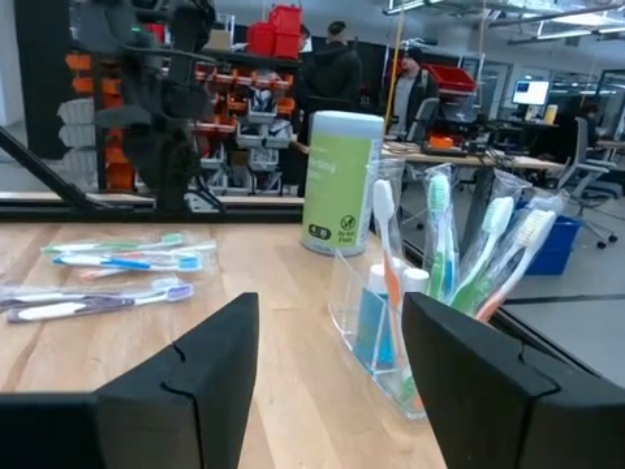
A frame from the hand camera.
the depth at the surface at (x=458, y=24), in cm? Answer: approximately 504.7 centimetres
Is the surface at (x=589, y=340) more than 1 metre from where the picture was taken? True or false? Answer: true
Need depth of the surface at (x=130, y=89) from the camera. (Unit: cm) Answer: approximately 50.8 centimetres
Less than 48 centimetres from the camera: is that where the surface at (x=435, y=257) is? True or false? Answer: true
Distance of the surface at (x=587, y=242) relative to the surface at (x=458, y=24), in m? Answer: approximately 2.922 metres
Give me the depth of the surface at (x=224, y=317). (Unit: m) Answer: approximately 0.088 metres
